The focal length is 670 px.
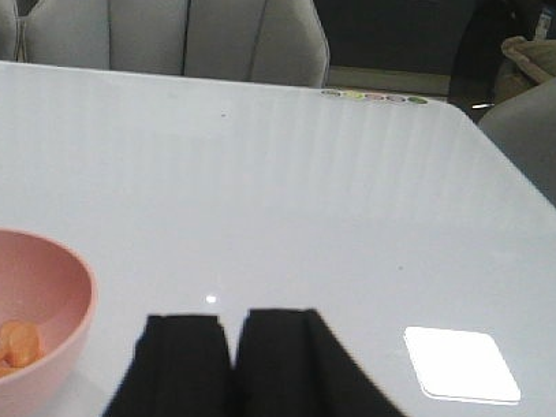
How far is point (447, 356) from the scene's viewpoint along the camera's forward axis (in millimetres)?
422

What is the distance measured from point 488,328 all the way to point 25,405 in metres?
0.297

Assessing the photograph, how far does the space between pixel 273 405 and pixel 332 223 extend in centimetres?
47.1

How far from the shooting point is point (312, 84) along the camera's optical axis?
1.025 meters

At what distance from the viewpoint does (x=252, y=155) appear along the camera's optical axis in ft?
2.158

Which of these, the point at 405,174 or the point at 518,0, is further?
the point at 518,0

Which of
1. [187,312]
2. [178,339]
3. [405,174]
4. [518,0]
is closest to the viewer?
[178,339]

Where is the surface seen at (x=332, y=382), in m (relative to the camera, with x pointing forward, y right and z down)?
(0.091, 0.007, 0.023)

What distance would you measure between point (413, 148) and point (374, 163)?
0.072 metres

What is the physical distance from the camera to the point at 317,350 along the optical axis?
0.323 feet

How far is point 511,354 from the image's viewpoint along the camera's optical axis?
433mm

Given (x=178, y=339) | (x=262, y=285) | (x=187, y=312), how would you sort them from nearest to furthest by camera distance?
(x=178, y=339)
(x=187, y=312)
(x=262, y=285)

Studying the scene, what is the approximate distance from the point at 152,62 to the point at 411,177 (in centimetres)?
60.8

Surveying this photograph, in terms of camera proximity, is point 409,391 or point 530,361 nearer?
point 409,391

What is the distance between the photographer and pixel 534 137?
802 mm

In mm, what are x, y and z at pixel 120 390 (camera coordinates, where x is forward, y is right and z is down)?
(91, -21, 25)

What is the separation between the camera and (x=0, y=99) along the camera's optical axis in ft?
2.329

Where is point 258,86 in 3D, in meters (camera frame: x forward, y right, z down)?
(0.856, -0.024, -0.156)

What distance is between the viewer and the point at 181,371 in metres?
0.093

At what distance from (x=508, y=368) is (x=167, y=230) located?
0.249 m

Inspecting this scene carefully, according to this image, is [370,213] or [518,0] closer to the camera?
[370,213]

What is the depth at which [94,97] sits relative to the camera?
750 mm

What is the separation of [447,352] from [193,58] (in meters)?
0.816
